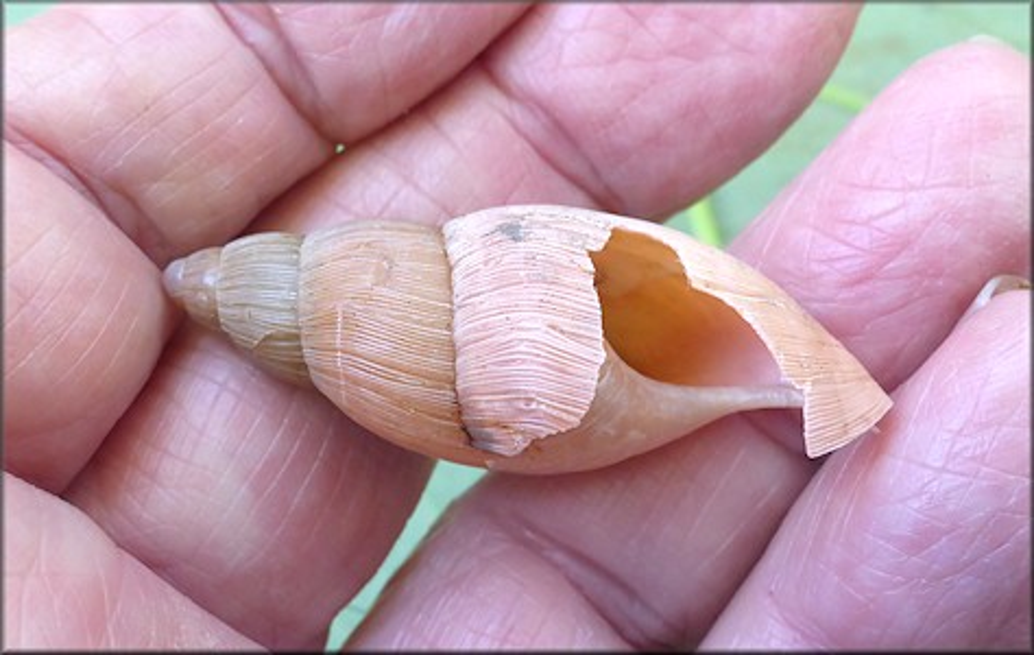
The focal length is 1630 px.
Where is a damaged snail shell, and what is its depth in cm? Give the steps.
Location: (524, 337)
Opposite edges: (171, 291), (884, 396)
Apparent size = sqrt((884 - 171)**2 + (396 - 291)**2) = 721 px
Real size ~ 5.5 cm
Distance = focal length * real size / apparent size = 1630 * 5.5 / 721 = 12.4 cm
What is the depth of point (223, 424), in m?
0.131
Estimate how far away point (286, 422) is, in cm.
13.3
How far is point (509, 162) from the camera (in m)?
0.144
